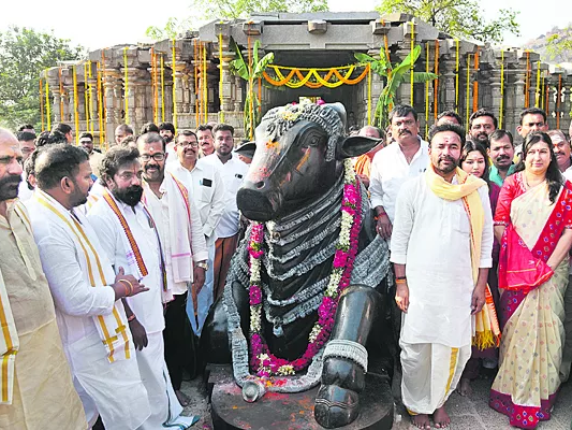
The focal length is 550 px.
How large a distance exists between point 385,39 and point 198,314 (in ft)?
36.6

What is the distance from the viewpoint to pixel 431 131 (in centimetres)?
347

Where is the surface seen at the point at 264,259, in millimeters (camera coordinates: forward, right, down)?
(3500, -137, 285)

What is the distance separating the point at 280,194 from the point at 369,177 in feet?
5.02

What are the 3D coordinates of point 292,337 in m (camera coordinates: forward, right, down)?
(3.39, 0.04, 0.76)

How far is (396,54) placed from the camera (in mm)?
14603

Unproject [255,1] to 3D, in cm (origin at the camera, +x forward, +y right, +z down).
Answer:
(3199, -175, -1246)

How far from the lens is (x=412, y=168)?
421cm

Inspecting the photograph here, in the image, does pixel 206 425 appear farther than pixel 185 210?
No

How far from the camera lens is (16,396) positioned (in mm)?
2259

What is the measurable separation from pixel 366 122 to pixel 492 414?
12.0 m

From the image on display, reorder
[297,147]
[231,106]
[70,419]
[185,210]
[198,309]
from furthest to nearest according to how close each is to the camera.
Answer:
[231,106], [198,309], [185,210], [297,147], [70,419]

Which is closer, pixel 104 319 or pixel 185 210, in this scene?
pixel 104 319

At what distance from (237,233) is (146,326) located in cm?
211

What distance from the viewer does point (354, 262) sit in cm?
336

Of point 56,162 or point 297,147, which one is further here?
point 297,147

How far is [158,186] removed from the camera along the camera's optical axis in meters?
3.86

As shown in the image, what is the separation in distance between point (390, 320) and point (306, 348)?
2.48 feet

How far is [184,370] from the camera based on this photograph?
4.24 meters

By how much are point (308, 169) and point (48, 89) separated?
2056 centimetres

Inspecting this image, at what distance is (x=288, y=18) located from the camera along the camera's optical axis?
620 inches

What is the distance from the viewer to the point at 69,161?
2.70 meters

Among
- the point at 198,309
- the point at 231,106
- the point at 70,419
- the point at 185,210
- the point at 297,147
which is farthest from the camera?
the point at 231,106
